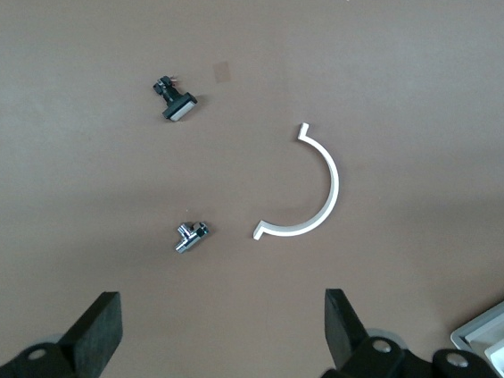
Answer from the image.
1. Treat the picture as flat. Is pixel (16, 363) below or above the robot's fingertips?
below
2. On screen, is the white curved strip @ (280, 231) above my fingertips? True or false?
true
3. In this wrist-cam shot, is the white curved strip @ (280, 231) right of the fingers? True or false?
true
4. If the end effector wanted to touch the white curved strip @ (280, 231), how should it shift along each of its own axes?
right: 2.5 inches, down: 2.8 inches, forward: 14.9 inches
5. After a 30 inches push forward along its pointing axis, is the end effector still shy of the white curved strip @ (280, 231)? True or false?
false
